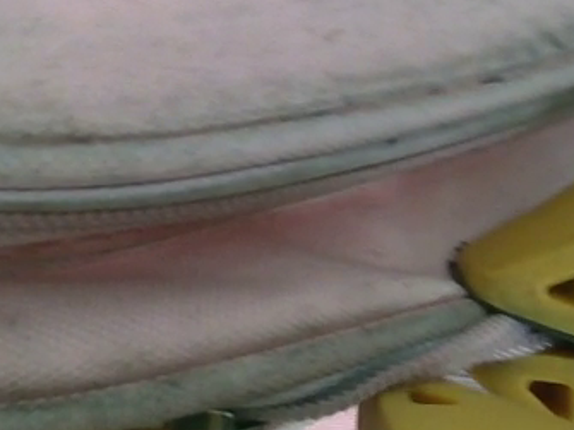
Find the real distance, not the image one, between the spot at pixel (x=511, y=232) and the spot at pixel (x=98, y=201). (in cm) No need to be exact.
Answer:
Approx. 6 centimeters.
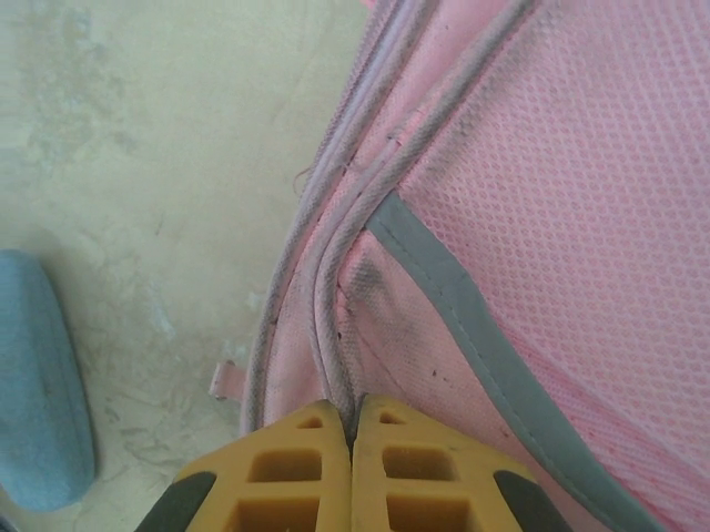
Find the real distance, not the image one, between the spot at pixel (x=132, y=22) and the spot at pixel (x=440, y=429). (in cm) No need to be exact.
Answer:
Approx. 26 centimeters.
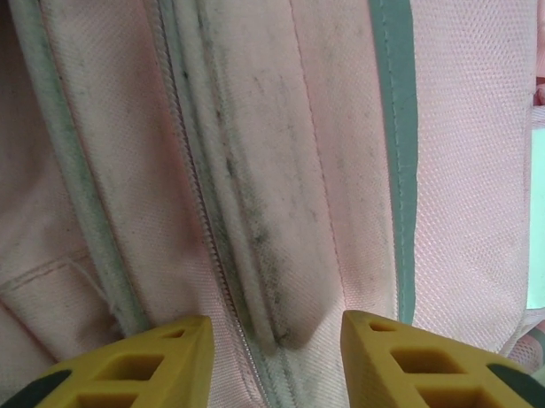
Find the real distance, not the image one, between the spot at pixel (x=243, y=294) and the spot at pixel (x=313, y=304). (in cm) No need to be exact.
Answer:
Approx. 2 centimeters.
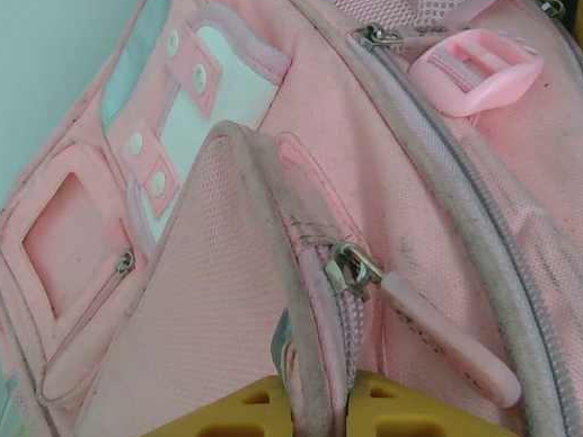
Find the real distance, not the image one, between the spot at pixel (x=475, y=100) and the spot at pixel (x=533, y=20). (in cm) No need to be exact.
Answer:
Approx. 6 centimeters.
